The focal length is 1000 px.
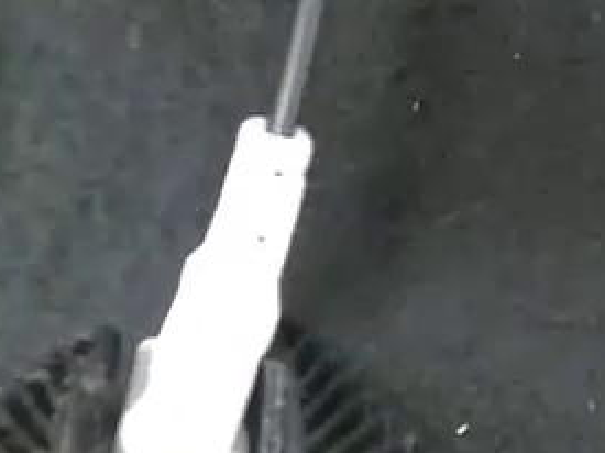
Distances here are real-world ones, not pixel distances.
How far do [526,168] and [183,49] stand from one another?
50mm

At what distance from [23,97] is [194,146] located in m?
0.024

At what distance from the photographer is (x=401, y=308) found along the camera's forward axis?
0.147 metres

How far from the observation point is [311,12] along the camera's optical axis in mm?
126

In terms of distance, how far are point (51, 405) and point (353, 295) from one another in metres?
0.053

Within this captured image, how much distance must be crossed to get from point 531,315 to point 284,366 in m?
0.047

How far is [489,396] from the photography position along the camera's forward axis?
153 mm

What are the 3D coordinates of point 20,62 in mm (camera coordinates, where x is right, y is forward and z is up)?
(-38, 131, 22)

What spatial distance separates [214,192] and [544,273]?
48 mm

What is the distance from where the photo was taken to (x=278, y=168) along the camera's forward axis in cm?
11.6

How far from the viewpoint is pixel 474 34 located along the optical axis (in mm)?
133

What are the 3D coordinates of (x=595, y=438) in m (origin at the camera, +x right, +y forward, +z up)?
(0.044, 0.156, -0.032)

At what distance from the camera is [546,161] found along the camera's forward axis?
0.459 ft

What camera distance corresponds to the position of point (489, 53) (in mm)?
134

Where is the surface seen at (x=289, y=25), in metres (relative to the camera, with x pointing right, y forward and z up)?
(-0.002, 0.131, 0.026)

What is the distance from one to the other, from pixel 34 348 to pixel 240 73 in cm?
5.2

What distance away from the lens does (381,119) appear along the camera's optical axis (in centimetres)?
13.7

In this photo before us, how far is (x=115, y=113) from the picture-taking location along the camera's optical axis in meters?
0.134
